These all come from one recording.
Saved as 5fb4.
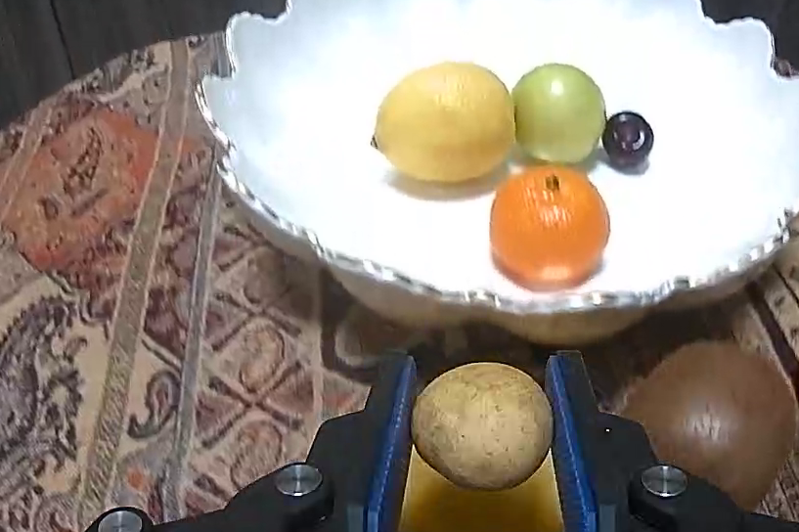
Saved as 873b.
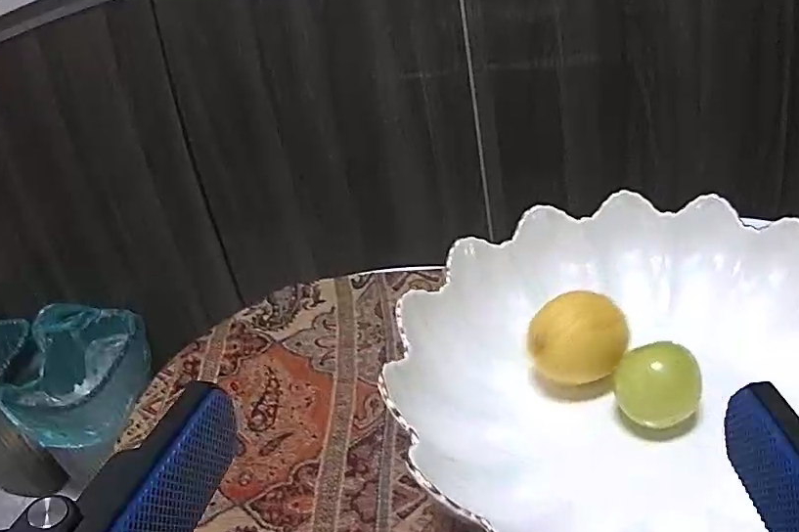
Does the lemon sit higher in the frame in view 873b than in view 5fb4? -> no
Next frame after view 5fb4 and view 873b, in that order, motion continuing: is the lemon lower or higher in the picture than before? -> lower
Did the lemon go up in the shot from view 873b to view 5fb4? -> yes
